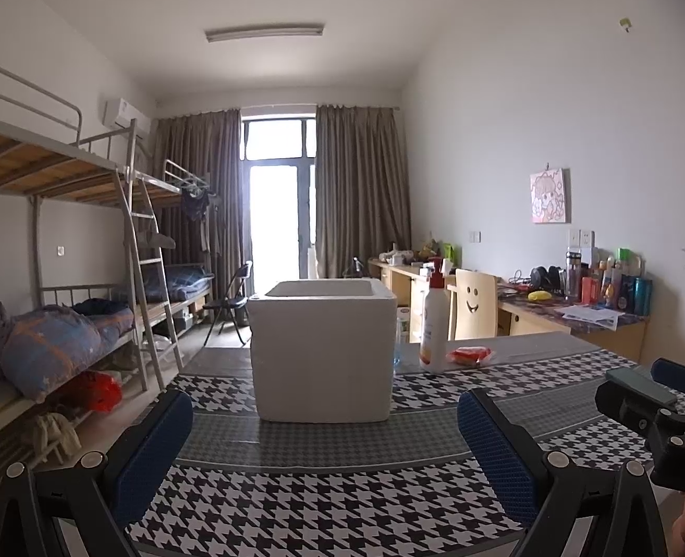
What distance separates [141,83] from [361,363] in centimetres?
444.6

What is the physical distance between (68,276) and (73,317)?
159.3cm

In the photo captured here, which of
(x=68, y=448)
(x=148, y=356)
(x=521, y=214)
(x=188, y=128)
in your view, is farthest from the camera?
(x=188, y=128)

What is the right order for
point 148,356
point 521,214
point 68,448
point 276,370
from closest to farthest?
point 276,370 < point 68,448 < point 521,214 < point 148,356

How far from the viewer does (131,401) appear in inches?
64.25

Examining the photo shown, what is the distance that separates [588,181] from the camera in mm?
1204

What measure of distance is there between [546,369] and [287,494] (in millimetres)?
515

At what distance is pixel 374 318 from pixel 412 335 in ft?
7.010

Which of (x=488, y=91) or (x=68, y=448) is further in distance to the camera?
(x=488, y=91)

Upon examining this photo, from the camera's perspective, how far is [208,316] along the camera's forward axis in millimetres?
3498

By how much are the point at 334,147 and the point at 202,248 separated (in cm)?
206.3

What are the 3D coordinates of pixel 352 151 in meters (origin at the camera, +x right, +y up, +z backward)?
(0.138, 1.646, -3.933)

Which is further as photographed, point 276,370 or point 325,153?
point 325,153

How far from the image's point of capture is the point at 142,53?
2.327 meters

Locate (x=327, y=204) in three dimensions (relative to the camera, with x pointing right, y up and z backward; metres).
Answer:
(-0.187, 0.930, -3.962)

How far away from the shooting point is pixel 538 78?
1.387 m

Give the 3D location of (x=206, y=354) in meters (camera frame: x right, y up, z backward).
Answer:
(-0.282, -0.156, -0.614)

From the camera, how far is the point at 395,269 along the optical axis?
2753 mm

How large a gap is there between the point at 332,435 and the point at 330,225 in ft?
12.242

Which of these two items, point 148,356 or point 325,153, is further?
point 325,153

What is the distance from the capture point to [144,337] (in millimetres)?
2239

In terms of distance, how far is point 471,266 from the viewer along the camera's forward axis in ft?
8.341

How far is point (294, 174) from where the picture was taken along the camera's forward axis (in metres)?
4.064
